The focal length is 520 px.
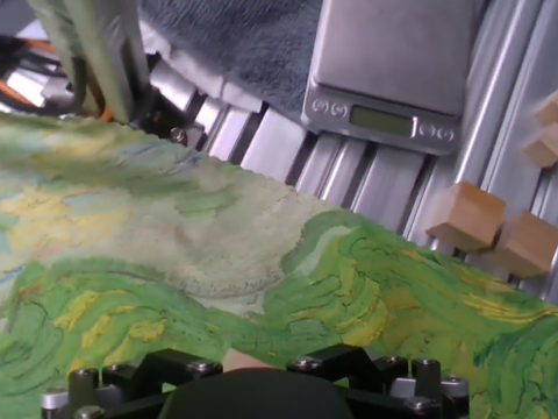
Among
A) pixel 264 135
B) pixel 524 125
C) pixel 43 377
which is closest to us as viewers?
pixel 43 377

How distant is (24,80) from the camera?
320 mm

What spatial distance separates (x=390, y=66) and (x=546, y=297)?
18.4cm

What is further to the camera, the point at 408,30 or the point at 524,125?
the point at 524,125

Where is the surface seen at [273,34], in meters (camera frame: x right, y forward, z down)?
(-0.004, 0.351, -0.117)

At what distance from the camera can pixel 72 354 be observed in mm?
295

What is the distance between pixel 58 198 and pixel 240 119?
0.12 metres

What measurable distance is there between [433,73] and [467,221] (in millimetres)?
101

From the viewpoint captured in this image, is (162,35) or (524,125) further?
(524,125)

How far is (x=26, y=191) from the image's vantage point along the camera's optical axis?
303 mm

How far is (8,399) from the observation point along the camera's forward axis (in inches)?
11.22

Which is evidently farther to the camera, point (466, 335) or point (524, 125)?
point (524, 125)

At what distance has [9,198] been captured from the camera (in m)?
0.30

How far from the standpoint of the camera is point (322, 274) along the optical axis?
1.080 ft

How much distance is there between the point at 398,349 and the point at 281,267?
0.09 m

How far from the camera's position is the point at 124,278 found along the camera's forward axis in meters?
0.31

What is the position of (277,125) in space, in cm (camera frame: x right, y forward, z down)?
(-0.1, 34.8, -5.6)

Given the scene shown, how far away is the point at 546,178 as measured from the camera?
0.37 metres

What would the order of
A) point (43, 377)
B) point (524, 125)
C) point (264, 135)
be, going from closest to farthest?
point (43, 377), point (264, 135), point (524, 125)

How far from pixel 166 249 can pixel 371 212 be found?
13.4 centimetres

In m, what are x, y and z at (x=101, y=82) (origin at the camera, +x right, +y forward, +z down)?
(-0.082, 0.240, -0.059)

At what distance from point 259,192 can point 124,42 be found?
13.0 cm

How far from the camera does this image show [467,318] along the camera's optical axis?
0.34 metres
